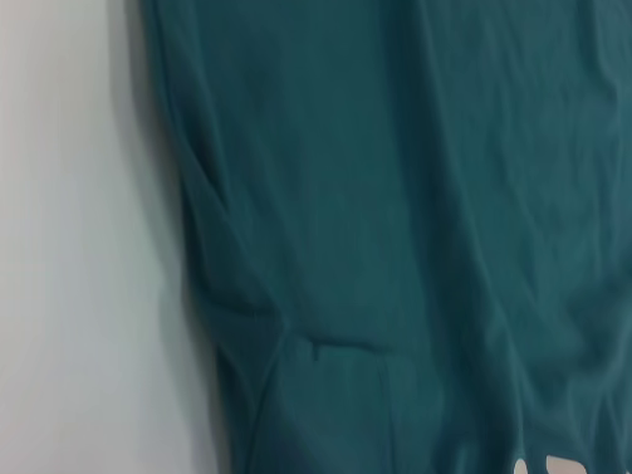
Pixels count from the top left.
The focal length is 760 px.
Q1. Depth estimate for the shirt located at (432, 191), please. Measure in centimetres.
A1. 34.9 cm.

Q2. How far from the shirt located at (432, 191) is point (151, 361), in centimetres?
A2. 16.8 cm.

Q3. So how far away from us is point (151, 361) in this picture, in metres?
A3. 0.229 m.

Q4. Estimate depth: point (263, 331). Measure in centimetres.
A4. 23.5 cm.

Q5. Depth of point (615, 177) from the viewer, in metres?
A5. 0.524 m.

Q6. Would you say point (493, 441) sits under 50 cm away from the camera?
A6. Yep.

